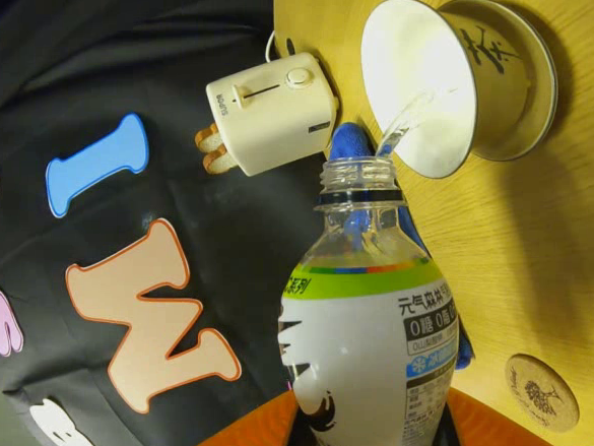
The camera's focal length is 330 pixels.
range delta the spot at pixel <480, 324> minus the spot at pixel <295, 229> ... -0.400 metres.
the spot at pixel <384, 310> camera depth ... 0.082 metres.
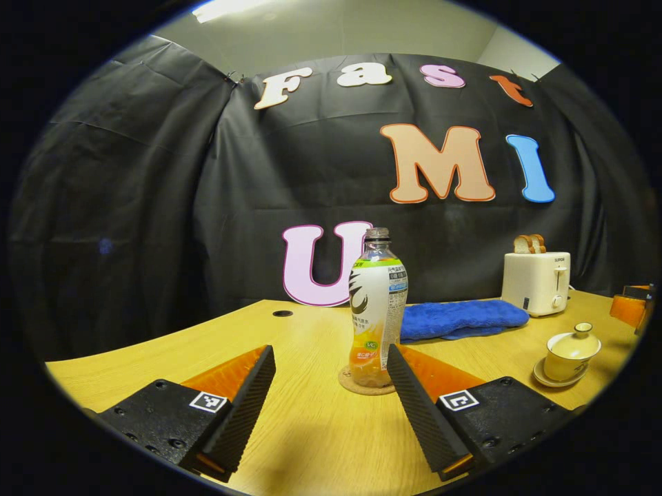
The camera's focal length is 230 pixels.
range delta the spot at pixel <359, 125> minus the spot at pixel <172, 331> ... 0.121 metres.
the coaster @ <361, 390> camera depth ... 0.210 metres.
